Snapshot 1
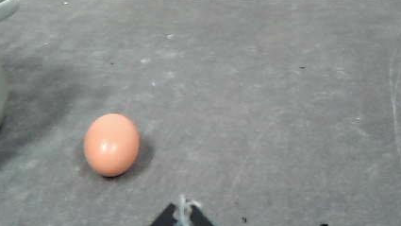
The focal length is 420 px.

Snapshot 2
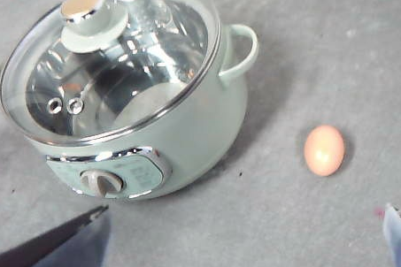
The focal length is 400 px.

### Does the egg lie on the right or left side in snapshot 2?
Right.

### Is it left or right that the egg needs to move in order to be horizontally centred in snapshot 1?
Right.

